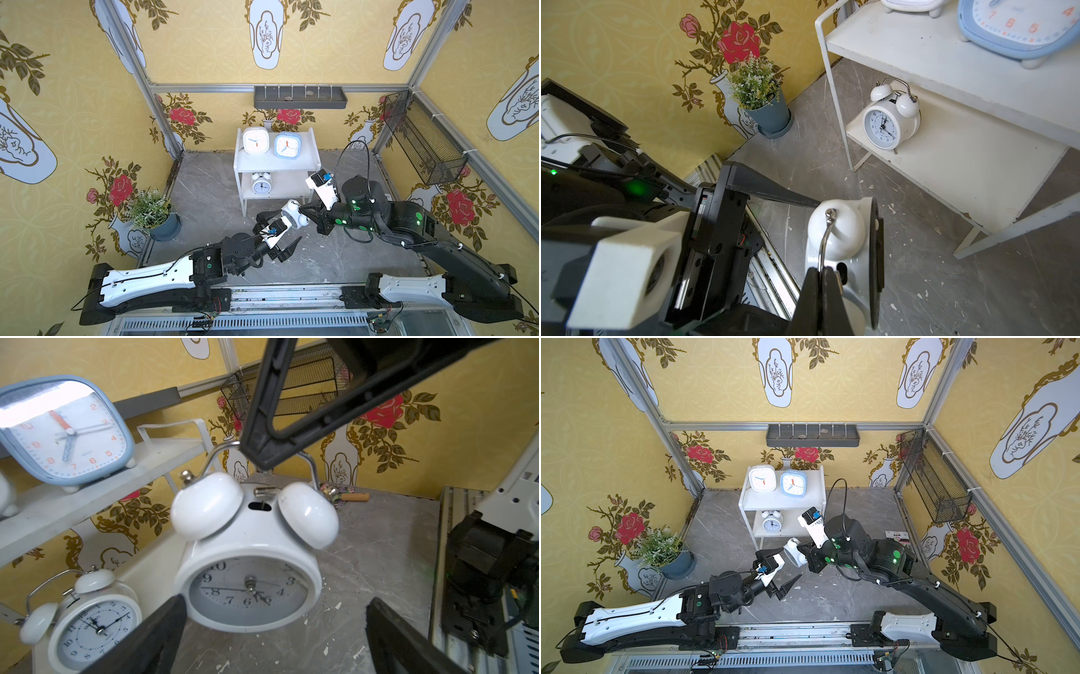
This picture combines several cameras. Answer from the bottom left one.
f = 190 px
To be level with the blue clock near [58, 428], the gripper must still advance 13 centimeters.
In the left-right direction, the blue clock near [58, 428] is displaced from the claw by 21 centimeters to the left.
